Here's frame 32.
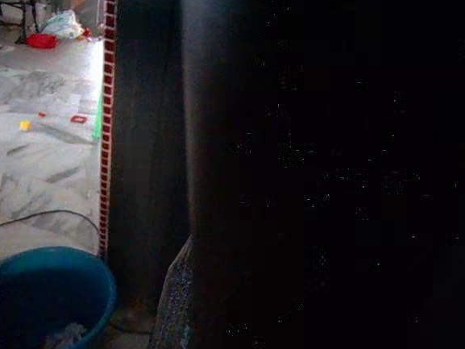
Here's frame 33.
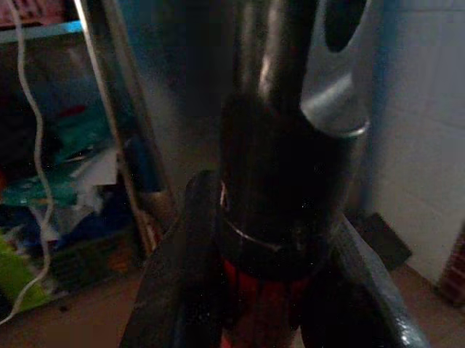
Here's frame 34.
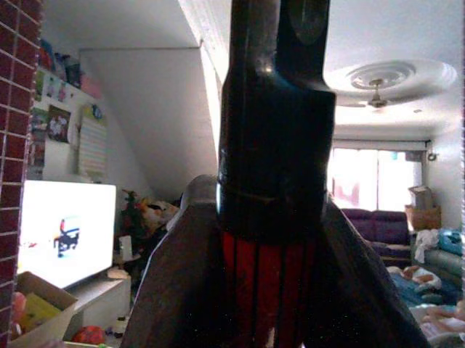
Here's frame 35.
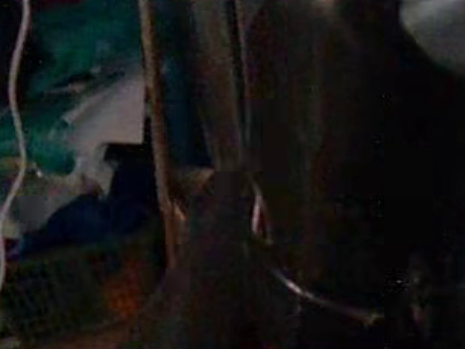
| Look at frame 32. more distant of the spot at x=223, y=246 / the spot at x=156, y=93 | The spot at x=156, y=93. |
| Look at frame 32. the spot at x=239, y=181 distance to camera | 7.4 cm. |
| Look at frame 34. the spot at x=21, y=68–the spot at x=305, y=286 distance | 68.9 cm. |
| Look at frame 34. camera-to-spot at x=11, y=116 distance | 55.0 cm. |
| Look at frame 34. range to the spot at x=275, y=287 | 6.0 cm. |
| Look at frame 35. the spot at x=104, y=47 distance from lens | 95.4 cm. |
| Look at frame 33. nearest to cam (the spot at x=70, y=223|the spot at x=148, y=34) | The spot at x=148, y=34. |
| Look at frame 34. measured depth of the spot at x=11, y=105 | 54.8 cm. |
